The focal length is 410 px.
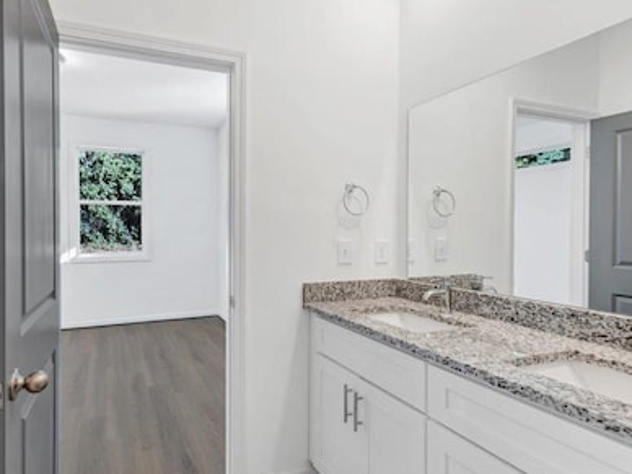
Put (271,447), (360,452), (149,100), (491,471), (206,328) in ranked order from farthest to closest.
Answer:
(206,328) → (149,100) → (271,447) → (360,452) → (491,471)

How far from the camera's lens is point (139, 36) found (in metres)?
1.69

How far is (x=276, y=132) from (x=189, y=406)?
6.76 feet

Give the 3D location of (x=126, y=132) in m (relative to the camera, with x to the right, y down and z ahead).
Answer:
(-2.44, -1.33, 4.96)

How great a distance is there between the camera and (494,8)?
6.30 feet

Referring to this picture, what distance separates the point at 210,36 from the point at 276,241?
1.02 m

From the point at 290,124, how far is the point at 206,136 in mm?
3830

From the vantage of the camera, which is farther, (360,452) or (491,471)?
(360,452)

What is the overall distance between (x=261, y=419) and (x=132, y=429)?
1.07 meters

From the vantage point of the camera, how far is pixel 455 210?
2202 millimetres

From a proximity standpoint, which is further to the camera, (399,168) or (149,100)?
(149,100)

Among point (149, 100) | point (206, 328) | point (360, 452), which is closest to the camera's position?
point (360, 452)

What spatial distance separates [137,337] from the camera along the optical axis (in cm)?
451

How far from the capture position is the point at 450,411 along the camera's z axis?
4.37 ft

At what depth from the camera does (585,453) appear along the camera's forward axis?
996mm

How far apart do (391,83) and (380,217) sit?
0.76m

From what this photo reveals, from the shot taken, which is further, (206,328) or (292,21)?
(206,328)

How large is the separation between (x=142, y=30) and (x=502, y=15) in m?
1.55

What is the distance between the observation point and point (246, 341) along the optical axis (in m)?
1.97

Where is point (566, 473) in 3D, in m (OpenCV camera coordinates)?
(0.55, 0.53, 1.03)

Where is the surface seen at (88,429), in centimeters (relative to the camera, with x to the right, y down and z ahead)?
(-145, 122, 247)

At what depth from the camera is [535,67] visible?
178 centimetres

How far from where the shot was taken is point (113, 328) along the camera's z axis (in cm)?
488
